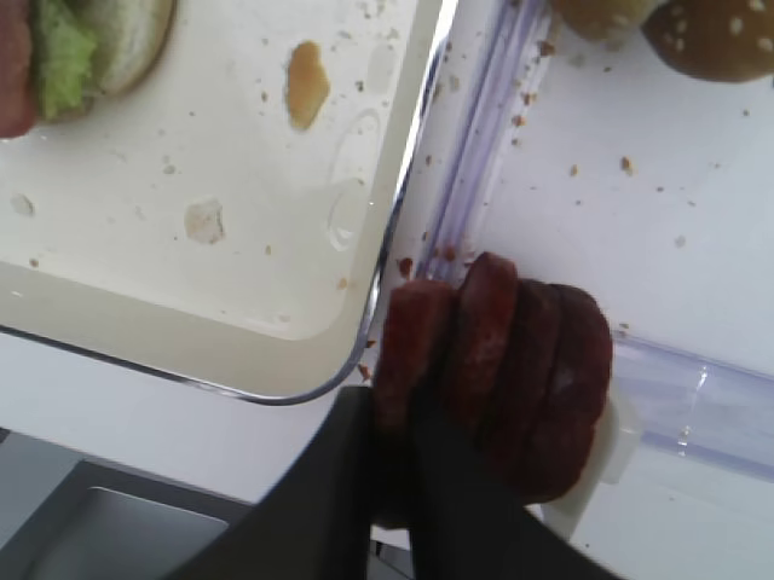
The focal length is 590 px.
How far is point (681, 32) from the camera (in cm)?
11.1
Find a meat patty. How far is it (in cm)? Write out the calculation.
Position in the image: (490, 289)
Opposite edges: (452, 338), (504, 349)
Size in the image = √((504 − 452)² + (349 − 338)²) = 53 px
True size ≈ 1.0 cm
Depth = focal length × true size / size in the image = 590 × 1.0 / 53 = 11.1 cm
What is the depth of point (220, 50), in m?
0.169
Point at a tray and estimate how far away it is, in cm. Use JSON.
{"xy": [256, 314], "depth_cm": 19.4}
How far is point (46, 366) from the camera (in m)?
0.211
